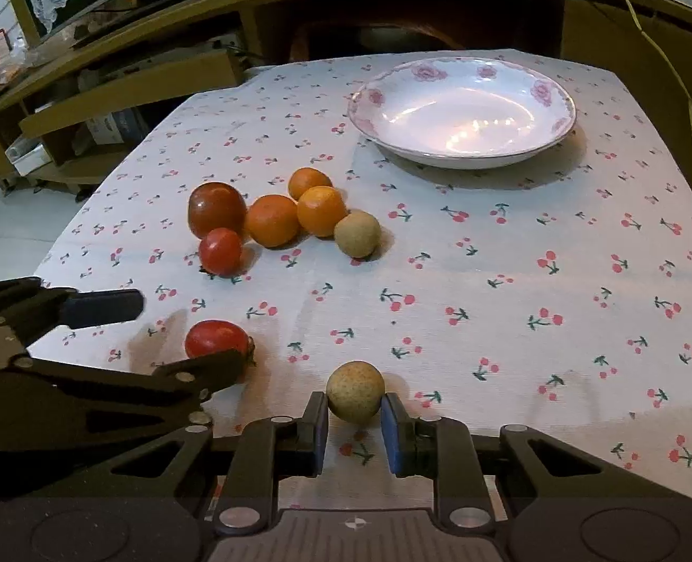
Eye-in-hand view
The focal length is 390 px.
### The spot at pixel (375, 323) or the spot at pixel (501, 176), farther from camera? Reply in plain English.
The spot at pixel (501, 176) is more distant.

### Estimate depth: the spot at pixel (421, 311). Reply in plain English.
Depth: 0.201 m.

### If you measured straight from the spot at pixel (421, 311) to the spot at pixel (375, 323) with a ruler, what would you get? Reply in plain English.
They're about 0.024 m apart.

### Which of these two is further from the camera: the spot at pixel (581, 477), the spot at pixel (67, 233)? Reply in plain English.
The spot at pixel (67, 233) is further away.

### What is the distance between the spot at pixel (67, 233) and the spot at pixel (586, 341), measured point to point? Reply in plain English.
Close to 0.442 m.

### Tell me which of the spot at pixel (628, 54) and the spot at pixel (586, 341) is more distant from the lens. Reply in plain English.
Probably the spot at pixel (628, 54).

